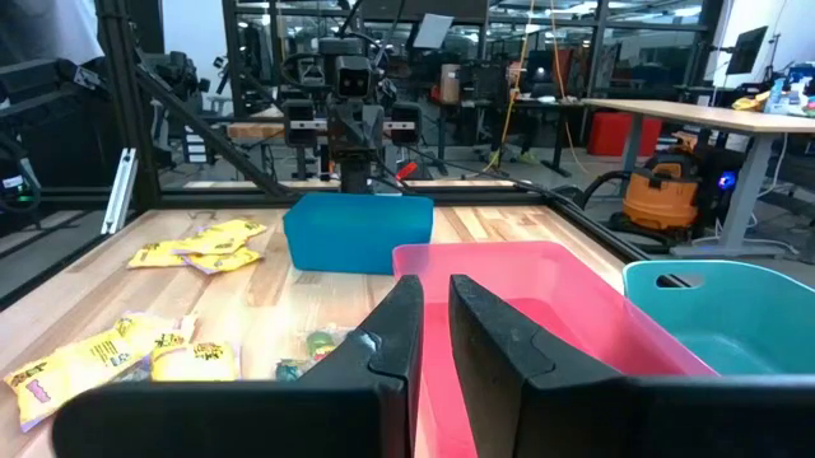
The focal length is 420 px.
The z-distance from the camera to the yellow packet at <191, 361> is 32.8cm.
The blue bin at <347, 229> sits 49.6cm from the camera.
